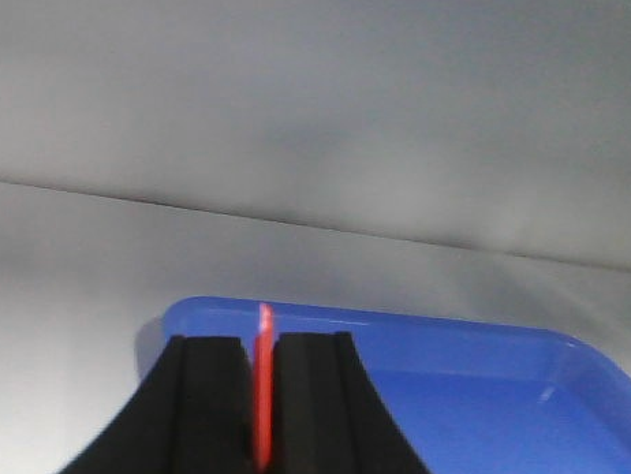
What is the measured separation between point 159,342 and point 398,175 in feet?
1.017

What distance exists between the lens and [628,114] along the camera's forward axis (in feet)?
2.214

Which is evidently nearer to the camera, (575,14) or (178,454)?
(178,454)

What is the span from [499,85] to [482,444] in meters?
0.334

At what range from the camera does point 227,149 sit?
1.825 feet

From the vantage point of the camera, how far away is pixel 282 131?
56.5 cm

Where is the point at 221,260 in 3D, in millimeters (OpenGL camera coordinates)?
(-70, -18, -503)

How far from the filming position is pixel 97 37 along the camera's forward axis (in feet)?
1.575

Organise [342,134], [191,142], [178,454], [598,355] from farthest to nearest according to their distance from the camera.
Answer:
[342,134], [191,142], [598,355], [178,454]

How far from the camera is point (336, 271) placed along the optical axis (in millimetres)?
548

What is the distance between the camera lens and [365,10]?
1.762 feet

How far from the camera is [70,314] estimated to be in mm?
388

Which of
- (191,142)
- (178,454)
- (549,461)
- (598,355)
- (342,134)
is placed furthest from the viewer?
(342,134)

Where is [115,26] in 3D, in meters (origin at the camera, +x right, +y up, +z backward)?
(-0.146, 0.154, -0.480)

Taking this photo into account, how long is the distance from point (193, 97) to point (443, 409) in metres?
0.294

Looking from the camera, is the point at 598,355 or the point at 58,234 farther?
the point at 598,355

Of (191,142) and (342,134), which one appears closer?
(191,142)

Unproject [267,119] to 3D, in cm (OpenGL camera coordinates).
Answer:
(-4.0, 9.8, -55.6)

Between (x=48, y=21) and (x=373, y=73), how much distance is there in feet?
0.852

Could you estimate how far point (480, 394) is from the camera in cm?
45.0

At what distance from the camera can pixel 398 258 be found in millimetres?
605

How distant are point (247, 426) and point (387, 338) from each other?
0.352 metres

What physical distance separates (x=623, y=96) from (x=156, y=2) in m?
0.444
